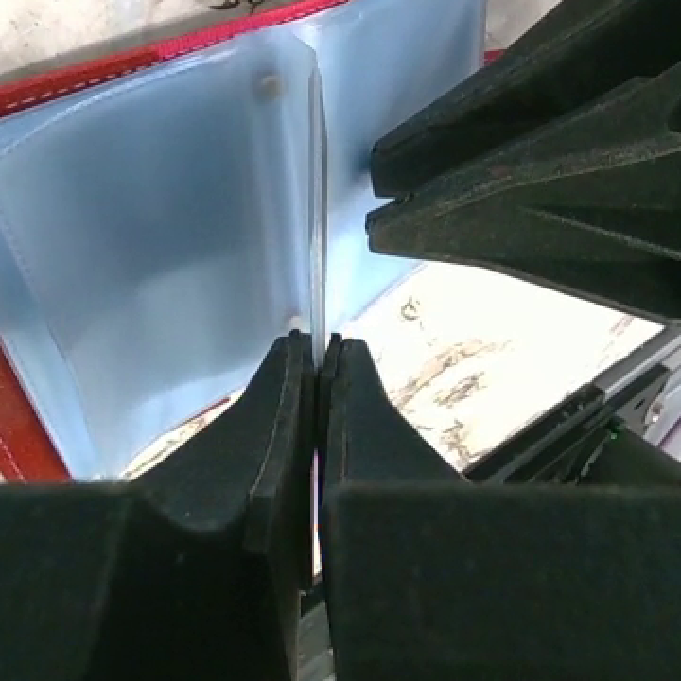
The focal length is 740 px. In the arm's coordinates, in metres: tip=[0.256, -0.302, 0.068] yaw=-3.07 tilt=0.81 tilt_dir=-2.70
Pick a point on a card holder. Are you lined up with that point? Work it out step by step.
Card holder: at (127, 222)
Where the gripper would land, going straight down: (199, 265)
Gap right in the image ~ -0.015 m
Gap up in the image ~ 0.017 m
Image right, in the arm's axes = (cos(yaw), sin(yaw)) = (cos(-3.07), sin(-3.07)) = (-0.997, -0.072)
Image up, in the arm's axes = (-sin(yaw), cos(yaw)) = (0.072, -0.997)
Move = gap right * image right + gap up * image up = -0.015 * (-0.997, -0.072) + 0.017 * (0.072, -0.997) = (0.016, -0.016) m
Goal = tip + move = (0.256, -0.302) + (0.016, -0.016) = (0.272, -0.318) m
Distance to move = sqrt(0.016**2 + (-0.016)**2) = 0.023 m
Lined up (within 0.02 m)? 0.023 >= 0.02, so no
